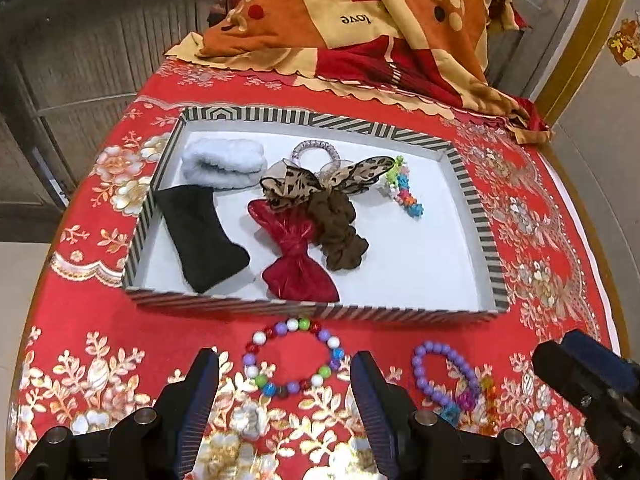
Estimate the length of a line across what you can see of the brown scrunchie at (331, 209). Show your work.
Real span ≈ 7.3 cm
Opposite edges: (321, 190), (351, 269)
Span in pixels = √((351 − 321)² + (269 − 190)²) = 85 px
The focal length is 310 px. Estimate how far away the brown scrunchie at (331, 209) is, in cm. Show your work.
Distance from the camera = focal length × real span / span in pixels = 310 × 7.3 / 85 = 26.6 cm
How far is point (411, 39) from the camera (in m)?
0.398
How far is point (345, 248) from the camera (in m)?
0.258
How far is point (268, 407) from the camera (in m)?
0.218
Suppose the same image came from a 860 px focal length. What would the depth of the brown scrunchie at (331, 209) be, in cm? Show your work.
Distance from the camera = focal length × real span / span in pixels = 860 × 7.3 / 85 = 73.9 cm
